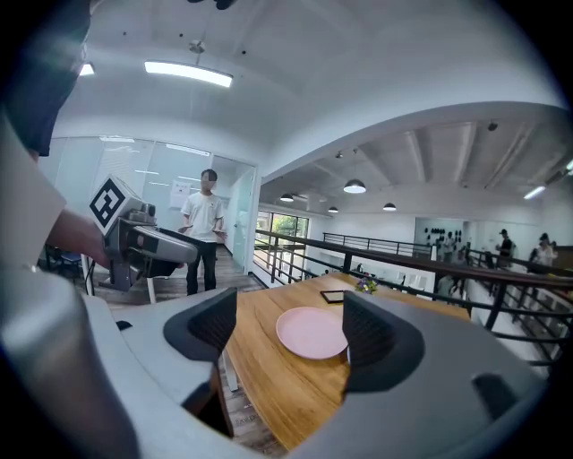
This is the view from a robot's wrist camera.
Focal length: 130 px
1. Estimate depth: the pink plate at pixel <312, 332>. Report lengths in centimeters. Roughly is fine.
40 centimeters
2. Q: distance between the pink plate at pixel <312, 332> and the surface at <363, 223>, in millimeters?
6502 millimeters
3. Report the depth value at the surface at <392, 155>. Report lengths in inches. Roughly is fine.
119 inches
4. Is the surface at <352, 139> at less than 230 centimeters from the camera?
Yep
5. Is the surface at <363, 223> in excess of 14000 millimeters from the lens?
Nope
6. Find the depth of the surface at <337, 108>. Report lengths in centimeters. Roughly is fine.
128 centimeters
